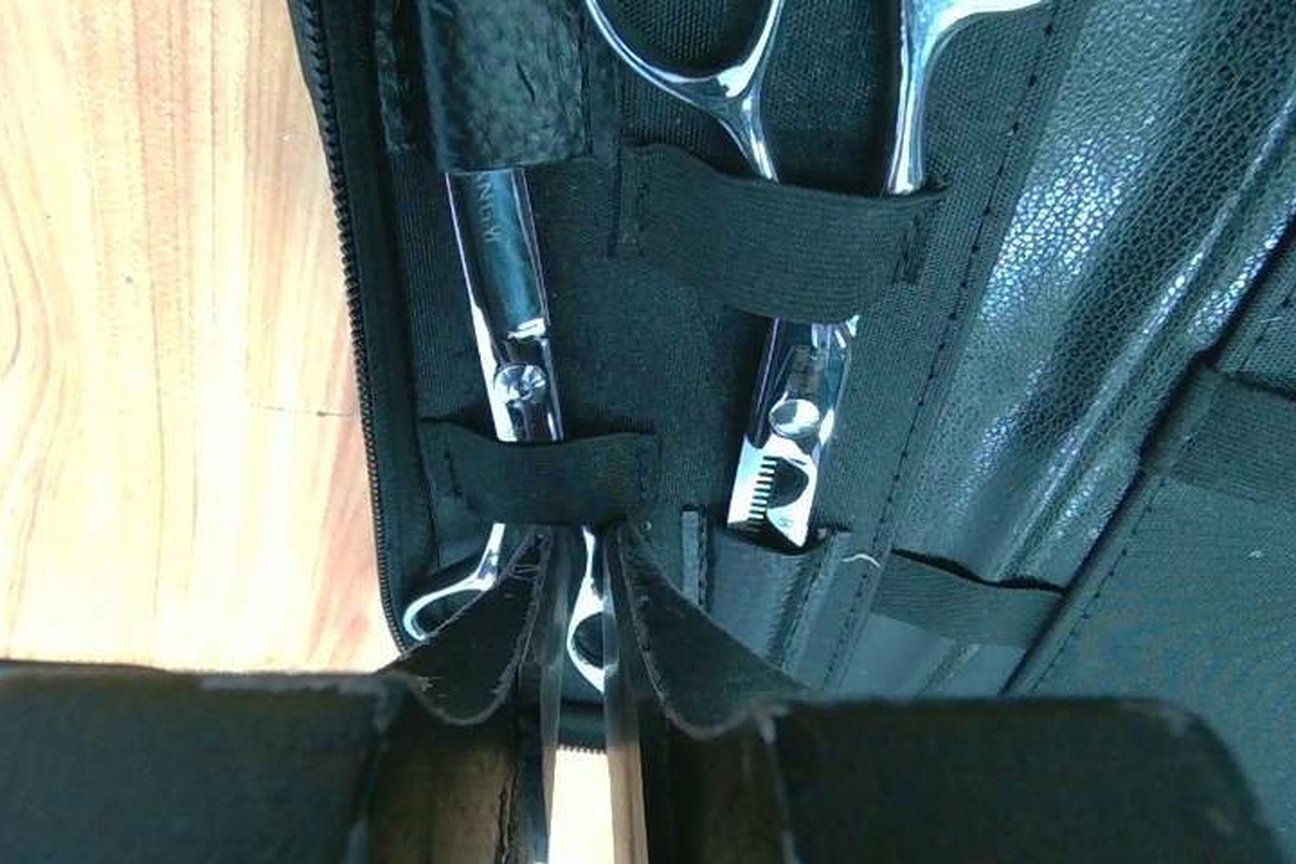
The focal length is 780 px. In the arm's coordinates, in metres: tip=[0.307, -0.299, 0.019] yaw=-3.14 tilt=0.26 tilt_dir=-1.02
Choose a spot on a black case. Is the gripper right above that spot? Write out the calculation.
Black case: at (1080, 504)
Spot straight below the gripper: (586, 530)
Offset right in the image ≈ 0.083 m
Offset up in the image ≈ 0.020 m
Image right, in the arm's axes = (cos(yaw), sin(yaw)) = (cos(-3.14), sin(-3.14)) = (-1.000, -0.002)
Image up, in the arm's axes = (-sin(yaw), cos(yaw)) = (0.002, -1.000)
Move = offset right * image right + offset up * image up = 0.083 * (-1.000, -0.002) + 0.020 * (0.002, -1.000) = (-0.083, -0.020) m
Target = tip + move = (0.307, -0.299) + (-0.083, -0.020) = (0.224, -0.319) m
Length of the move = sqrt((-0.083)^2 + (-0.020)^2) = 0.085 m
Lined up (within 0.02 m)? 0.085 >= 0.02, so no
